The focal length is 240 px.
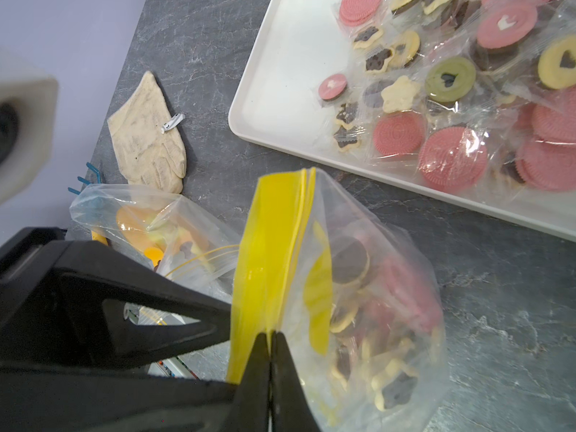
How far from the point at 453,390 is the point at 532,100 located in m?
0.209

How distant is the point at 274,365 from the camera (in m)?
0.078

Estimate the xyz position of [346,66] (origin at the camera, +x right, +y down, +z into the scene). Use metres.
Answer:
(0.063, -0.155, 0.274)

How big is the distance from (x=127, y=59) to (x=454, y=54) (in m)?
0.566

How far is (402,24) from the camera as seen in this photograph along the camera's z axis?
241mm

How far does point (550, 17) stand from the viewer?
17.5 cm

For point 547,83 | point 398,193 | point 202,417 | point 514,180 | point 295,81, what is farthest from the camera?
point 295,81

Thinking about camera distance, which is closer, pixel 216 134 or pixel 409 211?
pixel 409 211

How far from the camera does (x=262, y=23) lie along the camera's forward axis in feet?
1.007

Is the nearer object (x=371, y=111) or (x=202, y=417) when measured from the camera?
(x=202, y=417)

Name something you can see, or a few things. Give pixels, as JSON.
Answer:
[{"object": "bag", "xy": [380, 231]}, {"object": "yellow zip strip", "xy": [268, 244]}, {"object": "cookies", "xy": [351, 262]}]

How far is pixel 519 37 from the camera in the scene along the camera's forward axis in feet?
0.581

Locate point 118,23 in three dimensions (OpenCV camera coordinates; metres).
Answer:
(-0.346, -0.366, 0.458)

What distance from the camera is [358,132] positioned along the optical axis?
9.88 inches

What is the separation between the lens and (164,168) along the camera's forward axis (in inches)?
14.29

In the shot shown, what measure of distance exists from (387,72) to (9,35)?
0.573 meters

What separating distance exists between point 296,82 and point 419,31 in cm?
12.8

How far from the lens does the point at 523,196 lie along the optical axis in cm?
20.0
